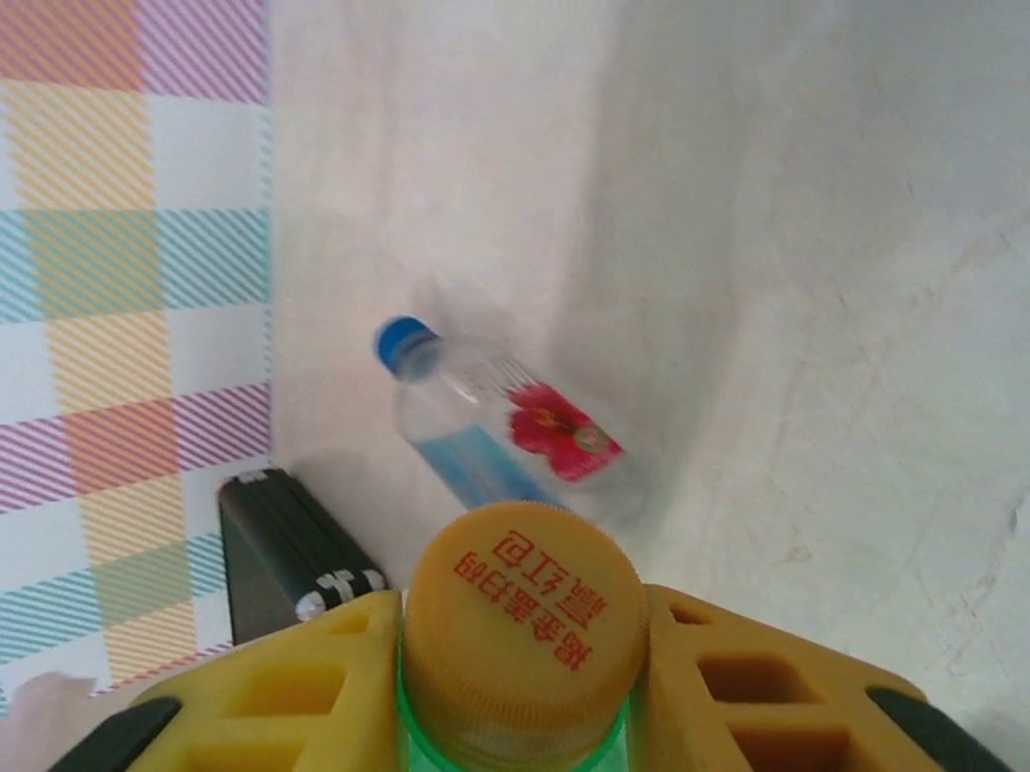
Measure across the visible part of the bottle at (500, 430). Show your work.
True span ≈ 6.2 cm
Opposite edges: (452, 491), (540, 380)
Span in the image = sqrt((540 - 452)^2 + (491 - 380)^2) = 142 px
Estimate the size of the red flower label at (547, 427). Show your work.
True span ≈ 4.9 cm
Opposite edges: (509, 397), (600, 468)
Span in the image = sqrt((600 - 509)^2 + (468 - 397)^2) = 115 px
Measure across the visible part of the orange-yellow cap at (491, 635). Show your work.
True span ≈ 2.9 cm
Opposite edges: (404, 635), (646, 635)
Span in the image = 646 - 404 = 242 px
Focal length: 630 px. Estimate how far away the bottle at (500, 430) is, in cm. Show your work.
Depth = focal length * true span / span in the image = 630 * 6.2 / 142 = 27.5 cm
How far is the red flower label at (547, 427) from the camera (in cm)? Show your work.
Depth = focal length * true span / span in the image = 630 * 4.9 / 115 = 26.8 cm
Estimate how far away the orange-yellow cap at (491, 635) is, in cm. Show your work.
Depth = focal length * true span / span in the image = 630 * 2.9 / 242 = 7.5 cm
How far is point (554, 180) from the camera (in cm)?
27.1
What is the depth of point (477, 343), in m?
0.300
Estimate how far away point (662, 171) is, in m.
0.229
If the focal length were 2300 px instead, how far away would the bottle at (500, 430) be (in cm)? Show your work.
Depth = focal length * true span / span in the image = 2300 * 6.2 / 142 = 100.4 cm
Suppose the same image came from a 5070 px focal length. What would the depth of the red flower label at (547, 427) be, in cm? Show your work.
Depth = focal length * true span / span in the image = 5070 * 4.9 / 115 = 216.0 cm
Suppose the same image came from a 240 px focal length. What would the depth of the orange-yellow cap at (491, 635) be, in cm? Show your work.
Depth = focal length * true span / span in the image = 240 * 2.9 / 242 = 2.9 cm
